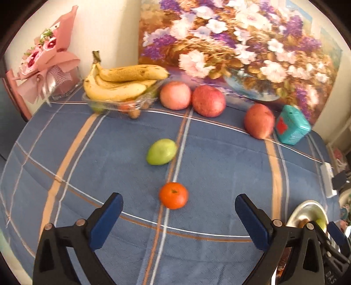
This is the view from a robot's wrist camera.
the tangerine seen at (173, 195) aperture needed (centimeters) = 4.2
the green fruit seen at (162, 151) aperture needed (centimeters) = 4.9
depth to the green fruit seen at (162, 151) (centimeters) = 21.3
